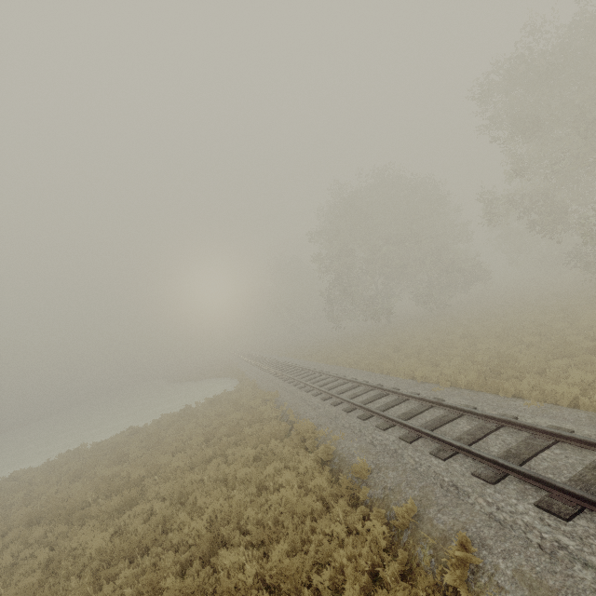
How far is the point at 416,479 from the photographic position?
265 inches

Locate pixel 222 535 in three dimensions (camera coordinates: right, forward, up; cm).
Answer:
(-181, 712, -566)

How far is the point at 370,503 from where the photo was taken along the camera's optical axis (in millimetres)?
6801

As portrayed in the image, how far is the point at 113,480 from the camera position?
40.8ft

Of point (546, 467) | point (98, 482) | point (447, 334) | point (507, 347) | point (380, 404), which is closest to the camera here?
point (546, 467)

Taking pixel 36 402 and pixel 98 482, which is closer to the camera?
pixel 98 482

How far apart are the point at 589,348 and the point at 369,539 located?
11481mm

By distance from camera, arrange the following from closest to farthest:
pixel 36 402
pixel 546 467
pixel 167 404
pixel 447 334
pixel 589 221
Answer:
pixel 546 467 → pixel 589 221 → pixel 447 334 → pixel 167 404 → pixel 36 402

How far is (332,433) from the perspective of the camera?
10.4m

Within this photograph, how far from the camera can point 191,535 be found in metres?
7.41

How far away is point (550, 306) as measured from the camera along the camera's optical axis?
63.7ft

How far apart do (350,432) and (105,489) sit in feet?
33.0

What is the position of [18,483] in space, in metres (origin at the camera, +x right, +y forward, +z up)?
(-15.51, 16.52, -10.30)

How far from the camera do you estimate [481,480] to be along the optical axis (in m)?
5.88

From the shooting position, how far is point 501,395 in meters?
9.62

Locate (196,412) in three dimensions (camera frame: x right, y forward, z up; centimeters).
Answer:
(-695, 2050, -785)

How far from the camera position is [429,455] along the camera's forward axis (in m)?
7.18

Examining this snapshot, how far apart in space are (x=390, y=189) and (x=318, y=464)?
30.9 metres

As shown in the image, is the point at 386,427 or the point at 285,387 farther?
the point at 285,387
